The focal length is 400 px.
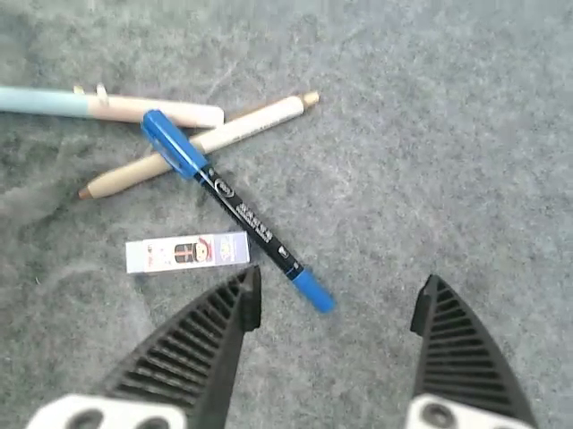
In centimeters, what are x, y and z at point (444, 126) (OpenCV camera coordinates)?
(9.5, -5.6, 25.6)

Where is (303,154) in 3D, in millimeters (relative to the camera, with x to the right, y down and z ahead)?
(5, -36, 239)

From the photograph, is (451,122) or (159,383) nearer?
(159,383)

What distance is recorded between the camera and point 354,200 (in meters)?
0.235

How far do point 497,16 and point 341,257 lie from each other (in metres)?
0.211

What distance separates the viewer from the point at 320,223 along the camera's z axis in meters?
0.229

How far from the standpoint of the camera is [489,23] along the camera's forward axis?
0.283m

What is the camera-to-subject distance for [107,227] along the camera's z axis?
214 millimetres

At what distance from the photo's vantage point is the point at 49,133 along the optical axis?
0.223m

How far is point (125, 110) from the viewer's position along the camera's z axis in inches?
8.80

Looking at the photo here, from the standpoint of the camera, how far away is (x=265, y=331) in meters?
0.209

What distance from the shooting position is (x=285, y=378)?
0.670 ft

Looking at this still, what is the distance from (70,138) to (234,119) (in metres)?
0.091

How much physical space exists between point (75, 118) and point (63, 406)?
0.643 ft

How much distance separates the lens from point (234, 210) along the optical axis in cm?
21.1

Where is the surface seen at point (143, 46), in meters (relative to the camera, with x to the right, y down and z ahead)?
(-0.091, -0.102, 0.245)

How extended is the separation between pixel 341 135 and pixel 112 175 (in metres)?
0.132

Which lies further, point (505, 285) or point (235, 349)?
point (505, 285)

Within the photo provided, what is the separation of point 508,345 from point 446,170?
105 millimetres

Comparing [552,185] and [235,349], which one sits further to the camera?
[552,185]

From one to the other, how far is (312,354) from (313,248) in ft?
0.182
